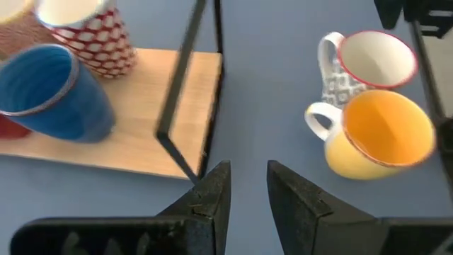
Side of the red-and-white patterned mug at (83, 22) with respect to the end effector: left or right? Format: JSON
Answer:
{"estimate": "left"}
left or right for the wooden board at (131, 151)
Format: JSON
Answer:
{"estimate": "left"}
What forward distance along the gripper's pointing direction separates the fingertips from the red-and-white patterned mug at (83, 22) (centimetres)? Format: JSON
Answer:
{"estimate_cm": 17.7}
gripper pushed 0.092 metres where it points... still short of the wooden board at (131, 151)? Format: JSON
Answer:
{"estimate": true}
